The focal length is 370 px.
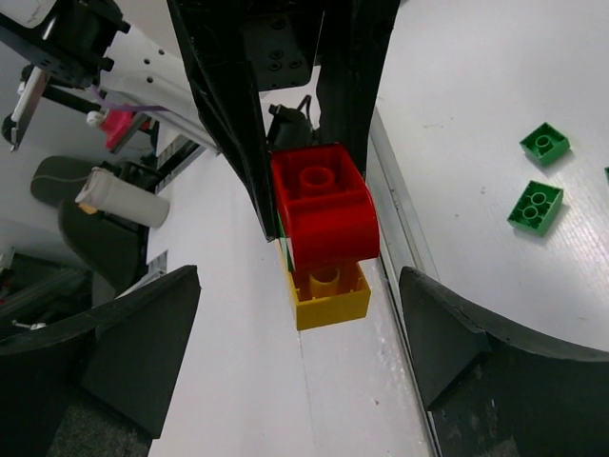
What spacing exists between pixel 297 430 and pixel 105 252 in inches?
71.20

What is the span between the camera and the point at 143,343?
0.100 metres

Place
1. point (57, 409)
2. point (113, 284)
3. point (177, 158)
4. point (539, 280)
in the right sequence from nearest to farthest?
point (57, 409) → point (539, 280) → point (177, 158) → point (113, 284)

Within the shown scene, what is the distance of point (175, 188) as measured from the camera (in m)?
0.971

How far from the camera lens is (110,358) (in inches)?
3.34

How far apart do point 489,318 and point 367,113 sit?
94 mm

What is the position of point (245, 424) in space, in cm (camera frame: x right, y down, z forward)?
(-9.8, 29.0, 54.2)

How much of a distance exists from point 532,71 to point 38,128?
276.9 cm

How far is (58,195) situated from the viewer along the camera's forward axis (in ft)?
8.155

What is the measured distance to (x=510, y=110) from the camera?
0.439 meters

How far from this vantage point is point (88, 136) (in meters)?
2.504

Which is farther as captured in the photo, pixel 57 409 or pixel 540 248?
pixel 540 248

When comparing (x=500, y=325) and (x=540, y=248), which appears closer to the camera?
(x=500, y=325)

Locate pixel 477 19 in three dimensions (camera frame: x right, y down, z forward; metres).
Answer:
(0.230, -0.288, 0.517)

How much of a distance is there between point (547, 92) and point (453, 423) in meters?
0.446

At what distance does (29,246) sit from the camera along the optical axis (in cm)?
247.0

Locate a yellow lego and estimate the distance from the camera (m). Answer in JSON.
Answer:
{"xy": [330, 291], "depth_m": 0.154}

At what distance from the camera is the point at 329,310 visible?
0.156 meters
